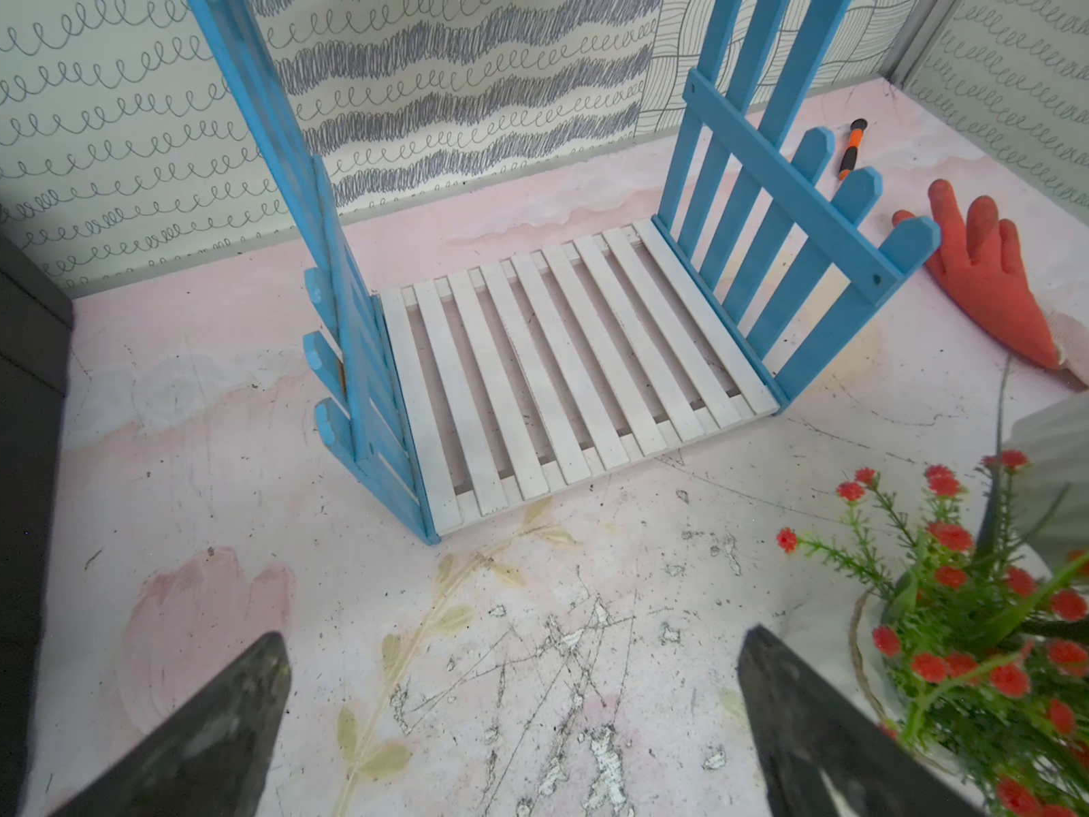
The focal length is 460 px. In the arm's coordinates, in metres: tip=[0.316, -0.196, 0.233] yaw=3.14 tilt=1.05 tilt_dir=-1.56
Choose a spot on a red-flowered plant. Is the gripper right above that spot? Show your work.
Red-flowered plant: pixel (1038, 682)
Spot straight below the gripper: (522, 698)
Error right in the image ~ 0.173 m
Error up in the image ~ -0.001 m
Image right, in the arm's axes = (cos(yaw), sin(yaw)) = (cos(3.14), sin(3.14)) = (-1.000, 0.002)
Image up, in the arm's axes = (-sin(yaw), cos(yaw)) = (-0.002, -1.000)
Move = error right * image right + error up * image up = 0.173 * (-1.000, 0.002) + (-0.001) * (-0.002, -1.000) = (-0.173, 0.001) m
New position = tip + move = (0.316, -0.196) + (-0.173, 0.001) = (0.143, -0.195) m
Distance to move = sqrt((-0.173)**2 + 0.001**2) = 0.173 m
Lined up (within 0.02 m)? 0.173 >= 0.02, so no
